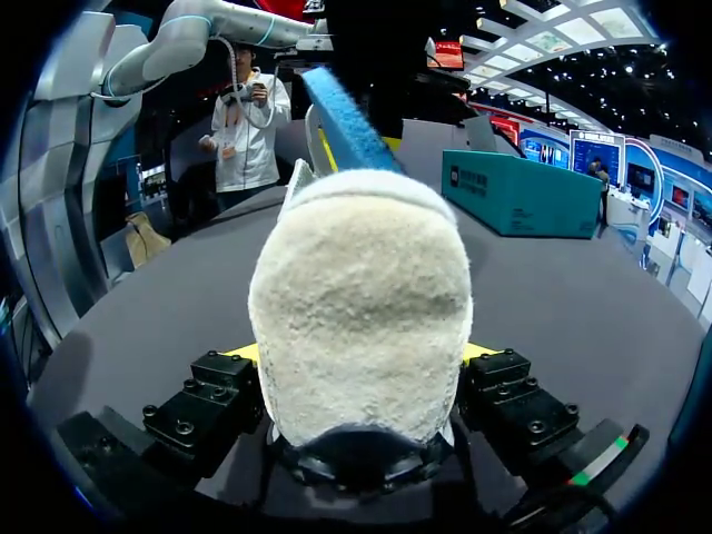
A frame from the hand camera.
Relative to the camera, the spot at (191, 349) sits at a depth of 14.3 centimeters.
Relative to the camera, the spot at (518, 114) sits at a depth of 430.1 centimeters.
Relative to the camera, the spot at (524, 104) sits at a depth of 418.7 centimeters.
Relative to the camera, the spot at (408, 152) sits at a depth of 233.9 centimeters.
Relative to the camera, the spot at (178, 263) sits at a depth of 28.2 centimeters.
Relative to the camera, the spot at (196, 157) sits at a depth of 210.2 centimeters.
